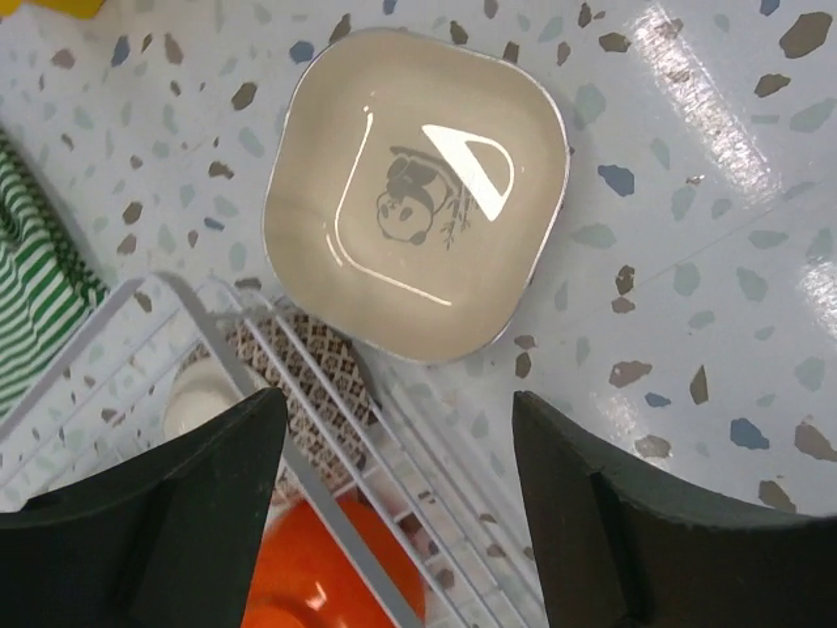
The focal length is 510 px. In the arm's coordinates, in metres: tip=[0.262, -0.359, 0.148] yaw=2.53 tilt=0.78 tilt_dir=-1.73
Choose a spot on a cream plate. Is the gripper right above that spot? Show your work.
Cream plate: at (420, 182)
Spot straight below the gripper: (489, 340)
Error right in the image ≈ -0.050 m
Error up in the image ≈ 0.076 m
Image right, in the arm's axes = (cos(yaw), sin(yaw)) = (cos(2.53), sin(2.53)) = (-0.819, 0.574)
Image up, in the arm's axes = (-sin(yaw), cos(yaw)) = (-0.574, -0.819)
Move = error right × image right + error up × image up = -0.050 × (-0.819, 0.574) + 0.076 × (-0.574, -0.819) = (-0.003, -0.091) m
Target = tip + move = (0.262, -0.359) + (-0.003, -0.091) = (0.259, -0.450) m
Length of the move = √((-0.003)² + (-0.091)²) = 0.091 m
Lined up (within 0.02 m)? 0.091 ≥ 0.02, so no
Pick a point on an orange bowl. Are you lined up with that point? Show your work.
Orange bowl: at (306, 585)
Spot straight below the gripper: (489, 340)
Error right in the image ≈ -0.079 m
Error up in the image ≈ -0.124 m
Image right, in the arm's axes = (cos(yaw), sin(yaw)) = (cos(2.53), sin(2.53)) = (-0.819, 0.574)
Image up, in the arm's axes = (-sin(yaw), cos(yaw)) = (-0.574, -0.819)
Move = error right × image right + error up × image up = -0.079 × (-0.819, 0.574) + (-0.124) × (-0.574, -0.819) = (0.136, 0.056) m
Target = tip + move = (0.262, -0.359) + (0.136, 0.056) = (0.398, -0.303) m
Length of the move = √(0.136² + 0.056²) = 0.147 m
Lined up (within 0.02 m)? 0.147 ≥ 0.02, so no
